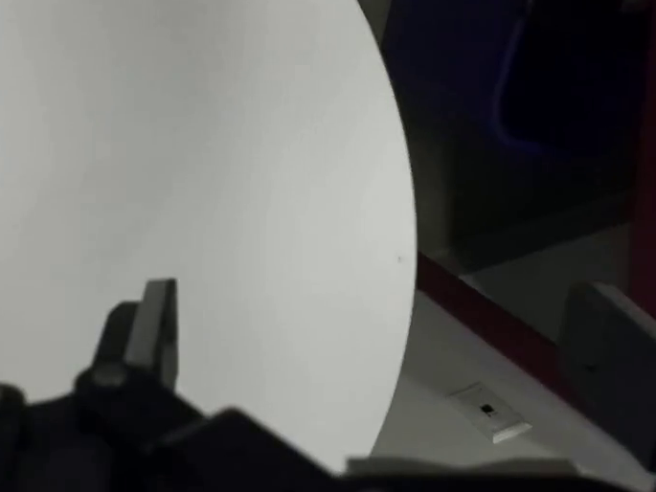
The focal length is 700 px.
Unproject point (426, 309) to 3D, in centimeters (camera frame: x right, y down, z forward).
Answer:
(19.8, 13.0, 148.6)

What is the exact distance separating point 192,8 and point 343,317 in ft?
0.91

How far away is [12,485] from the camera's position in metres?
0.09

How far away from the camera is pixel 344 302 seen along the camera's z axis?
586 mm

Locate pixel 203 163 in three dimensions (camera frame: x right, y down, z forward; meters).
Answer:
(-0.087, -0.058, 0.485)

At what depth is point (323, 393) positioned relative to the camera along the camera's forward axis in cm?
61.3

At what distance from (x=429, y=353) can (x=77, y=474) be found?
1278 millimetres

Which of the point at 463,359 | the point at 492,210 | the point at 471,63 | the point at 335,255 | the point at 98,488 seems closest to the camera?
the point at 98,488

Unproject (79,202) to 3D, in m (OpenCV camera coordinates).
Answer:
(-0.166, -0.029, 0.455)

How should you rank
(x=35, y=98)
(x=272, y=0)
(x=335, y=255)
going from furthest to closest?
1. (x=335, y=255)
2. (x=272, y=0)
3. (x=35, y=98)

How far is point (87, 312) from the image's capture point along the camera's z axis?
486 millimetres

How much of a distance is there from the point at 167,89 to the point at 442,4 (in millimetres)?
917

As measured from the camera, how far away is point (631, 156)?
1102 millimetres

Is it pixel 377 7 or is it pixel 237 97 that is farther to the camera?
pixel 377 7

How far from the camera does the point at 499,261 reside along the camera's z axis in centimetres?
156.5

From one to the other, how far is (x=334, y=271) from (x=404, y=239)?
6.6cm

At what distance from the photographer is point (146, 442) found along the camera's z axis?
0.10 metres

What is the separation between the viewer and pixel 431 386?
1271 mm

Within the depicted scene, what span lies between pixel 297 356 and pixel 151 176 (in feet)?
0.67

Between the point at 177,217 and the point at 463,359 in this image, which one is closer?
the point at 177,217

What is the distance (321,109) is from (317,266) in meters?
0.12

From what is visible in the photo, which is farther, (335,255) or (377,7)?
(377,7)

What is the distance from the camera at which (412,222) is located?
589 mm
